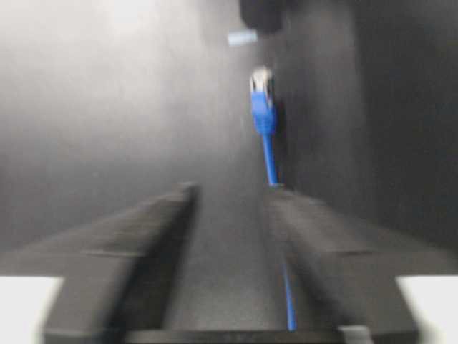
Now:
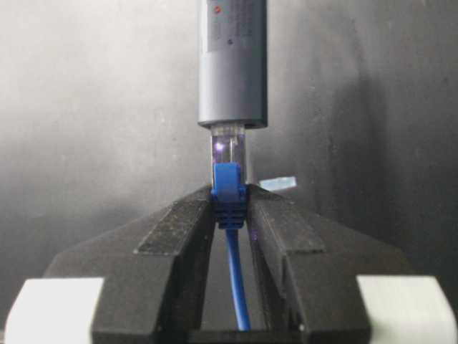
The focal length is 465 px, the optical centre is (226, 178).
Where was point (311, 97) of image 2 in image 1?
out of view
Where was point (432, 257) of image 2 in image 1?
[376, 82]
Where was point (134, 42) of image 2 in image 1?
out of view
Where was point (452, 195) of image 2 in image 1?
[396, 33]
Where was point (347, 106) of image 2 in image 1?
out of view
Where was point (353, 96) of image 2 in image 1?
out of view
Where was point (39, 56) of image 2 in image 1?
out of view
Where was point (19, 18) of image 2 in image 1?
out of view
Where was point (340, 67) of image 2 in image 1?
out of view
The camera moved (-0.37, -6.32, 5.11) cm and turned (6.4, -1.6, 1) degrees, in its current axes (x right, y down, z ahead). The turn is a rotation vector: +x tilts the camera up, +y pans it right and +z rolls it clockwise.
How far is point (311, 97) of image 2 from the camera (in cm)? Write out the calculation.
Same point in image 1: out of view, so can't triangulate
Depth ~ 25.0 cm
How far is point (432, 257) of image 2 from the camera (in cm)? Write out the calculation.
Same point in image 1: (376, 82)
Lens distortion: small
With the camera's turn undone = (376, 82) rotated by (-6.4, 1.6, -1) degrees = (387, 132)
Disparity in y = 132 - 257 = -125 px
Pixels from centre = 132 - 178 = -46 px
Depth = (focal length * move down - pixels from centre * move ahead) / disparity = (465 * (-6.32) - (-46) * 5.11) / (-125) = (-2938.8 - (-235.06)) / (-125) = -2703.74 / (-125) = 21.6 cm
